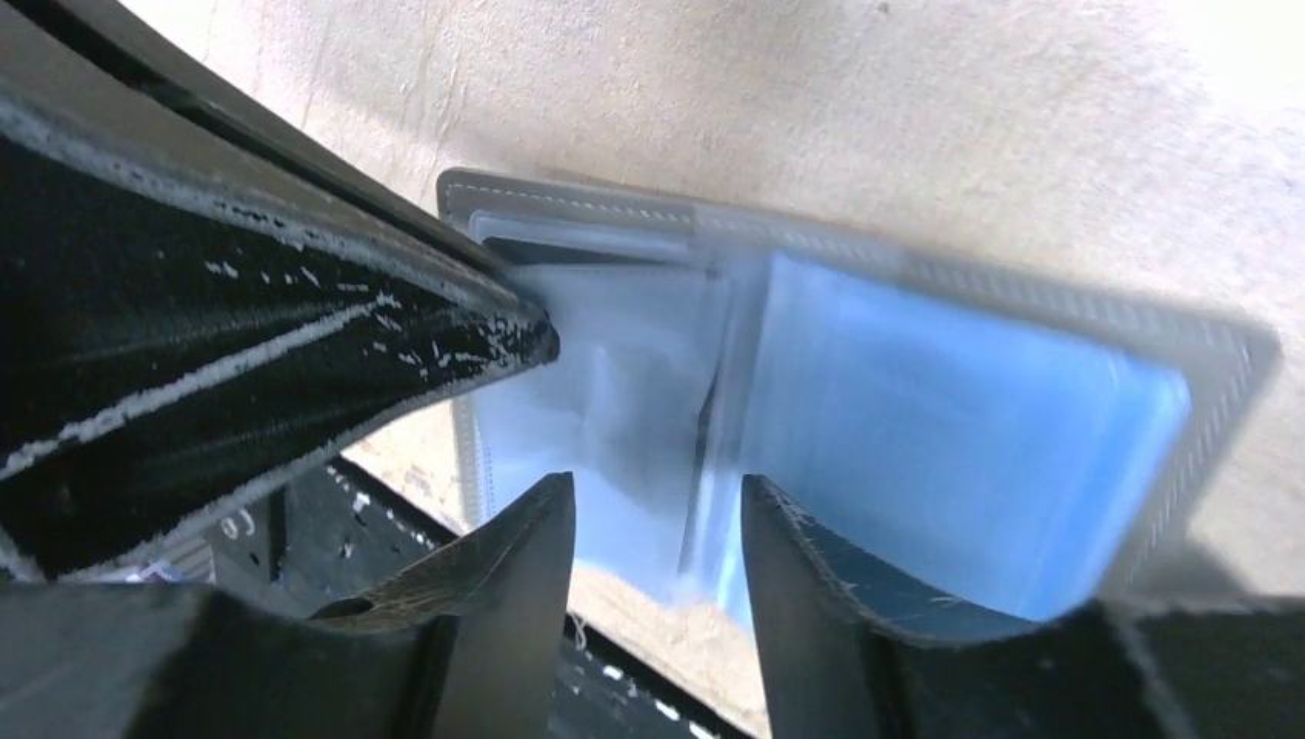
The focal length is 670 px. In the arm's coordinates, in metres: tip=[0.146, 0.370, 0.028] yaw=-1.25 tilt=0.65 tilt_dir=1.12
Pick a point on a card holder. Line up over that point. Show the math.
Card holder: at (990, 411)
Spot straight below the gripper: (686, 467)
Offset right in the image ≈ 0.062 m
Offset up in the image ≈ 0.026 m
Image right, in the arm's axes = (cos(yaw), sin(yaw)) = (cos(-1.25), sin(-1.25)) = (0.315, -0.949)
Image up, in the arm's axes = (-sin(yaw), cos(yaw)) = (0.949, 0.315)
Move = offset right × image right + offset up × image up = 0.062 × (0.315, -0.949) + 0.026 × (0.949, 0.315) = (0.044, -0.051) m
Goal = tip + move = (0.146, 0.370) + (0.044, -0.051) = (0.190, 0.319) m
Distance to move = √(0.044² + (-0.051)²) = 0.067 m
Lined up before moving (within 0.02 m)? 0.067 ≥ 0.02, so no
